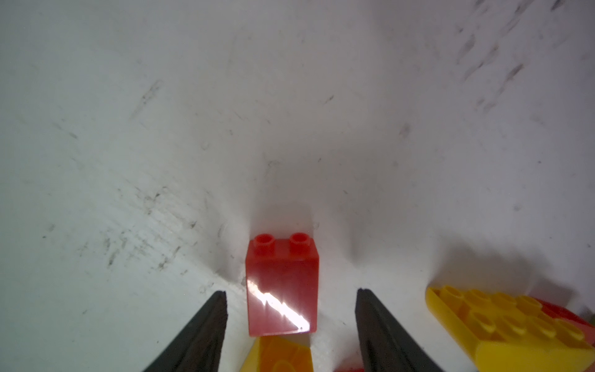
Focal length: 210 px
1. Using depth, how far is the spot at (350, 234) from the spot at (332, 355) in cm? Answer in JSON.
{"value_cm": 7.3}
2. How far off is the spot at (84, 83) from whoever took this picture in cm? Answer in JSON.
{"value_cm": 8.1}
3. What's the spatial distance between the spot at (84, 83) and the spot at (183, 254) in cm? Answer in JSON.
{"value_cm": 7.6}
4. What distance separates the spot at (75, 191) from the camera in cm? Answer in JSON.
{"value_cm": 9.0}
